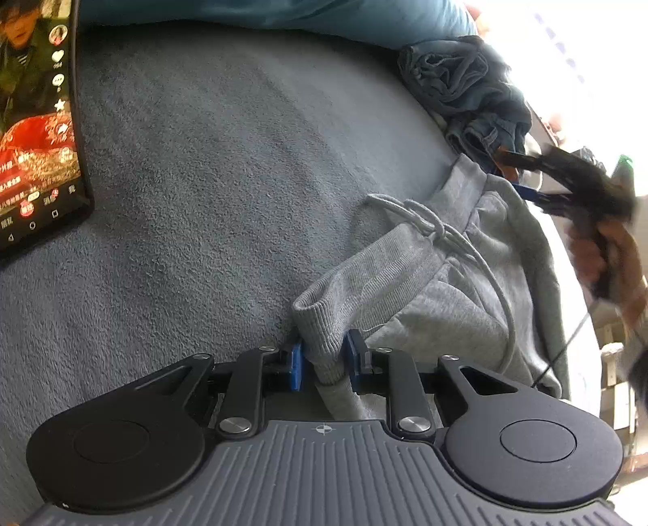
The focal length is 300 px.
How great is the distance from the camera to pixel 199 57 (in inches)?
6.15

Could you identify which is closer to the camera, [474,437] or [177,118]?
[474,437]

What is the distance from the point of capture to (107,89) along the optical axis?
11.2cm

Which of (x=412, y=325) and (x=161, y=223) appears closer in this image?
(x=161, y=223)

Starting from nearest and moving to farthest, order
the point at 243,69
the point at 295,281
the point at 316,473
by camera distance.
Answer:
the point at 316,473
the point at 295,281
the point at 243,69

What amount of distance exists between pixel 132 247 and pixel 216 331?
0.162 ft

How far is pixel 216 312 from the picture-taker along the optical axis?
0.392ft

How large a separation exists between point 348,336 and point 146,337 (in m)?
0.081

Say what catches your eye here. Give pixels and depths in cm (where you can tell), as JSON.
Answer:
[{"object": "teal cushion", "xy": [283, 15]}, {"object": "phone", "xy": [36, 121]}, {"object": "grey sweatpants", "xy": [438, 291], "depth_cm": 16.8}, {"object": "grey fleece blanket", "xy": [211, 170], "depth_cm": 13.8}]

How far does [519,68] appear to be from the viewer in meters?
1.318

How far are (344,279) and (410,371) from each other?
62 millimetres

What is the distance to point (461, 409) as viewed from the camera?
6.8cm

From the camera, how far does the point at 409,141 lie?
0.933ft

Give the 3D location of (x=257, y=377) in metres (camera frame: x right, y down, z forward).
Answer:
(-0.020, 0.031, 0.084)

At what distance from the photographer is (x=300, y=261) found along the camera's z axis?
0.503 ft

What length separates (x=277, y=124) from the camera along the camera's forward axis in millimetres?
176

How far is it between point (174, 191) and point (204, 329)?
0.210ft

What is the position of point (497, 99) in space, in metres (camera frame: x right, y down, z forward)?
(0.264, -0.263, 0.357)
